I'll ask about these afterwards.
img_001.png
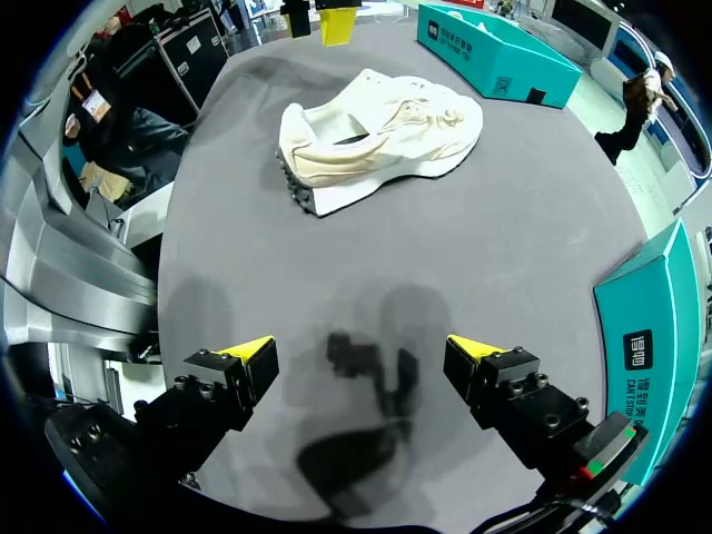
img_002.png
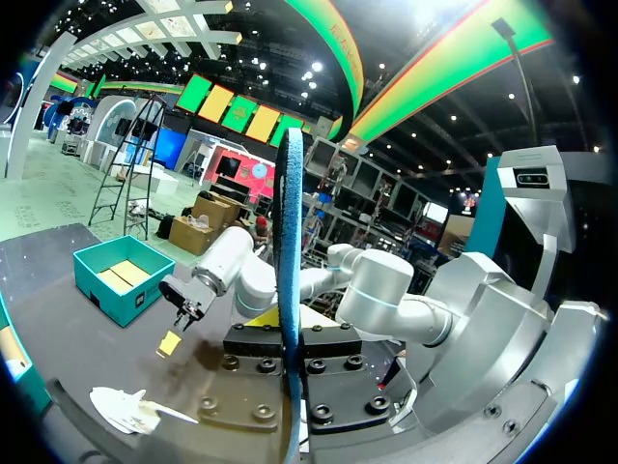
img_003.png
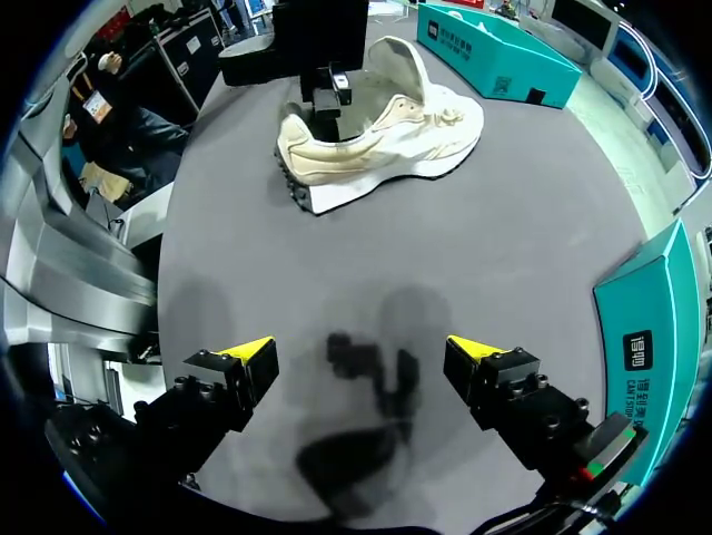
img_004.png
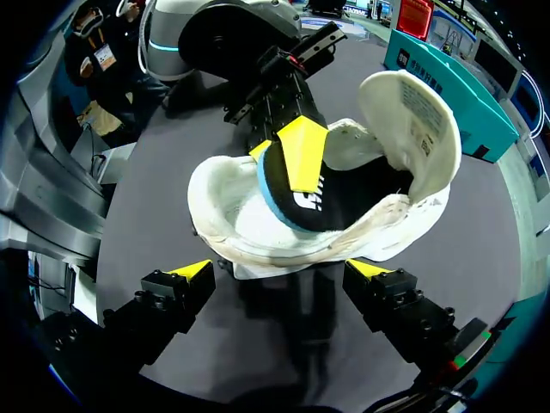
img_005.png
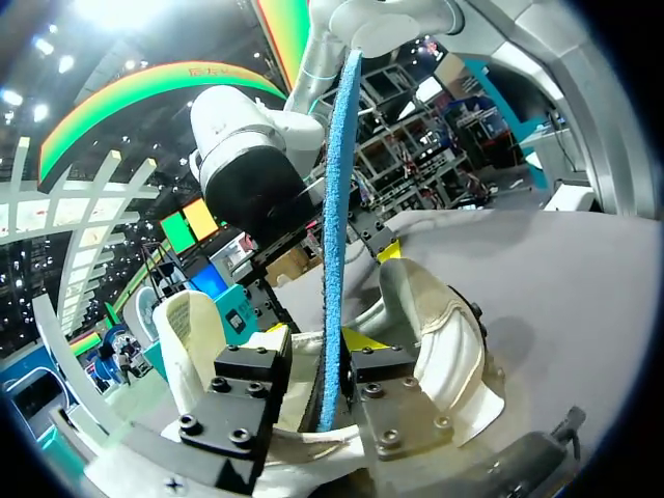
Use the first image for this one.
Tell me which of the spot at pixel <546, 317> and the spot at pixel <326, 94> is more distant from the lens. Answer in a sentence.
The spot at pixel <326, 94> is the more distant one.
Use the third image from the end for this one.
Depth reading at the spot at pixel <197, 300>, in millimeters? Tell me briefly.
Estimated at 243 mm.
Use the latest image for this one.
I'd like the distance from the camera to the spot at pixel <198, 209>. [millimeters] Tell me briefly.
About 6855 mm from the camera.
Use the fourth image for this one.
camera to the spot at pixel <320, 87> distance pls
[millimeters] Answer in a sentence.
I'd say 313 mm.
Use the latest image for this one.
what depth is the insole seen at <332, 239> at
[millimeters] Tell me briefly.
83 mm from the camera.
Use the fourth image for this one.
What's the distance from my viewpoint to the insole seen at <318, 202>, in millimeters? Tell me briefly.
About 116 mm.
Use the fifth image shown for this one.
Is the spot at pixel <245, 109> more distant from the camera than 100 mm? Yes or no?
yes
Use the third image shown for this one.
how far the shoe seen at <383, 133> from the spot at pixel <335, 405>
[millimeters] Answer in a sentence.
That's roughly 268 mm.
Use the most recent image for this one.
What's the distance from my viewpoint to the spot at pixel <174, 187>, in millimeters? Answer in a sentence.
I'd estimate 5917 mm.
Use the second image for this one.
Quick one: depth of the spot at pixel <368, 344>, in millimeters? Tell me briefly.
Roughly 2274 mm.
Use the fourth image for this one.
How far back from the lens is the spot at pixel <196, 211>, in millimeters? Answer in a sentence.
It's roughly 87 mm from the lens.
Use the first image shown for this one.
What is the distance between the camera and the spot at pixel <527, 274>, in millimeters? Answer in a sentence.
I'd estimate 230 mm.
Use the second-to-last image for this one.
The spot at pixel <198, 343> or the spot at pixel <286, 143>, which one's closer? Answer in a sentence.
That would be the spot at pixel <286, 143>.
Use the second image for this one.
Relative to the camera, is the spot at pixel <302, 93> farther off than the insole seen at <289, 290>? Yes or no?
yes
